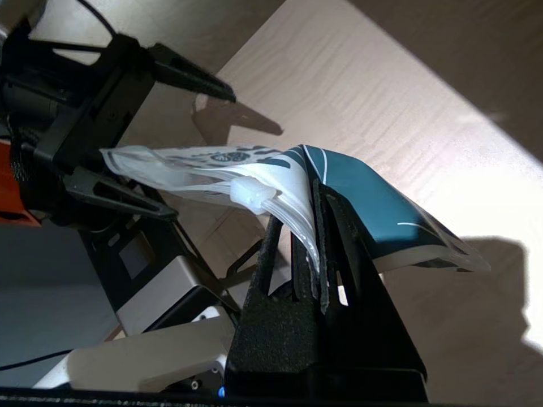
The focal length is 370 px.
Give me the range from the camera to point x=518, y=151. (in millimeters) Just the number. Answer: 262
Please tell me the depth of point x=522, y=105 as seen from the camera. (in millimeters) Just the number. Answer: 265
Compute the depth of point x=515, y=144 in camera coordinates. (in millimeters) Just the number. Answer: 264
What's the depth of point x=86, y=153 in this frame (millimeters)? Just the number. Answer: 250
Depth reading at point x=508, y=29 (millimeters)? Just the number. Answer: 278
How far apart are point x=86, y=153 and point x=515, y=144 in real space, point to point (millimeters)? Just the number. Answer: 307
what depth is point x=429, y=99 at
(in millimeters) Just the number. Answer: 297
